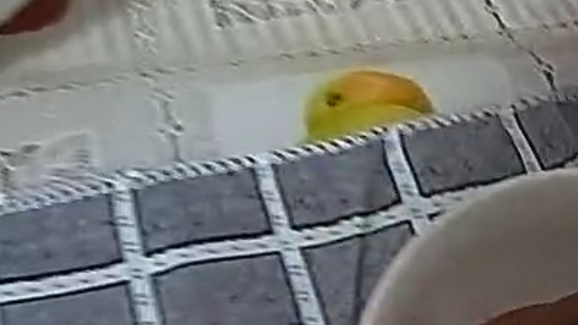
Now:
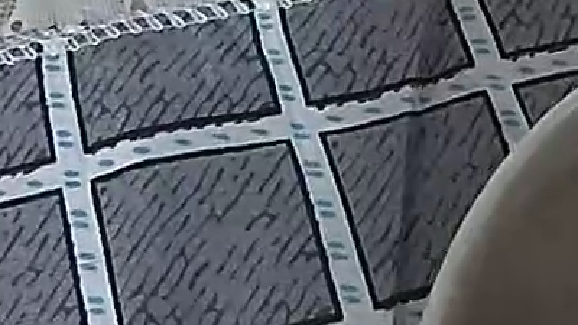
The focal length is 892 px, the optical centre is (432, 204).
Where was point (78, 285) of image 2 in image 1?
out of view
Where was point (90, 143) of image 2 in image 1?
[148, 250]
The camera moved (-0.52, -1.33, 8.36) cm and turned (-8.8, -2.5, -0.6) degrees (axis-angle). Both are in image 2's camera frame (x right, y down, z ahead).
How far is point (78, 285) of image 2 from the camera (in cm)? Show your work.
Same point in image 1: out of view, so can't triangulate
Depth ~ 14.3 cm
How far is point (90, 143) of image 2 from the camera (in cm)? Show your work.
Same point in image 1: (148, 250)
Lens distortion: too large to triangulate
Depth ~ 15.1 cm
